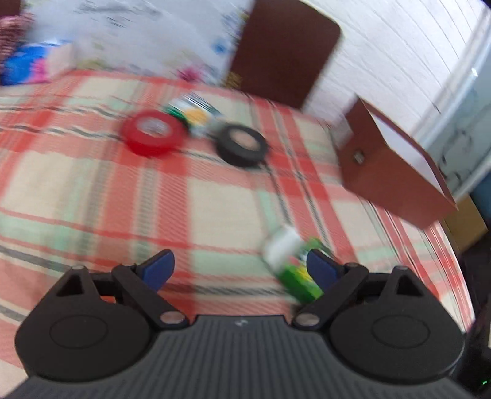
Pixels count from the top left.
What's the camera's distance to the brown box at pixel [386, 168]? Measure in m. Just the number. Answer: 0.299
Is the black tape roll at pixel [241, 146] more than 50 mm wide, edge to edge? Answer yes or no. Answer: Yes
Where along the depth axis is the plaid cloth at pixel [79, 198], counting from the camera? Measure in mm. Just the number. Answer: 173
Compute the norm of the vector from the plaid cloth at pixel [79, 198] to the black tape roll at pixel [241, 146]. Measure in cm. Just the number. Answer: 20.1
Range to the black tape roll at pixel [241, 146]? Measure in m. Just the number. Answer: 0.290
